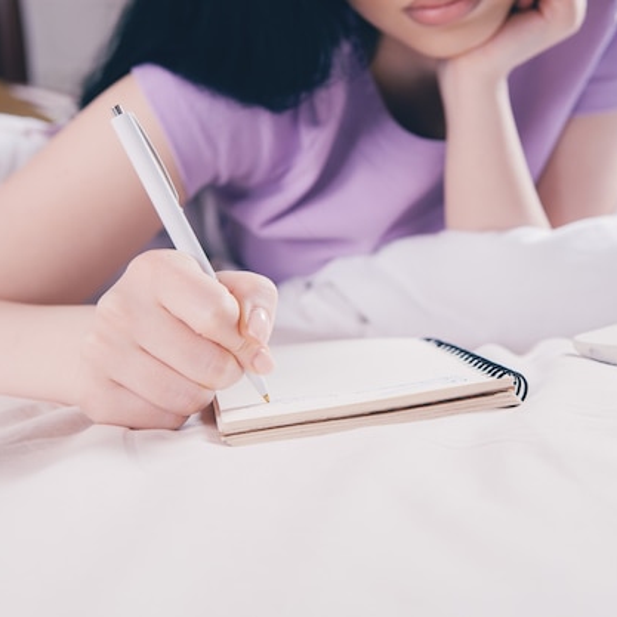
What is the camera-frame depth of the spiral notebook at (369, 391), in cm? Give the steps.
Edge pixels: (214, 420), (523, 377)
Real span across the view: about 17.8 cm
Span in the image = sqrt((523 - 214)^2 + (420 - 377)^2) = 312 px
Focal length: about 940 px
Distance from the camera = focal length * real span / span in the image = 940 * 17.8 / 312 = 53.6 cm
